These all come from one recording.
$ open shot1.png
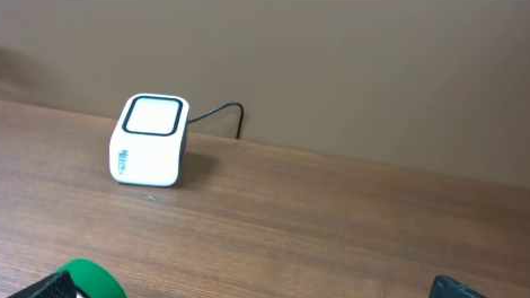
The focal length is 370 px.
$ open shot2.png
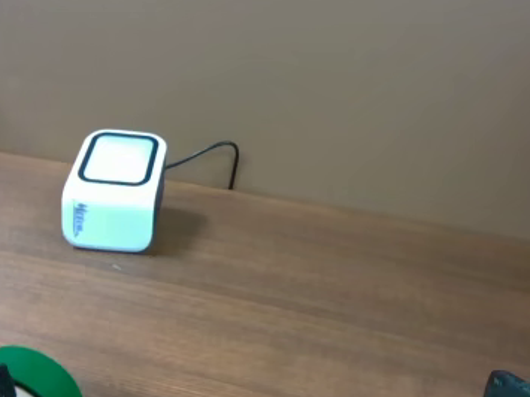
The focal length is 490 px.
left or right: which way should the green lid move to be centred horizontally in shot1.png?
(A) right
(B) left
A
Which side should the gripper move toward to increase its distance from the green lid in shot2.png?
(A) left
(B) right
B
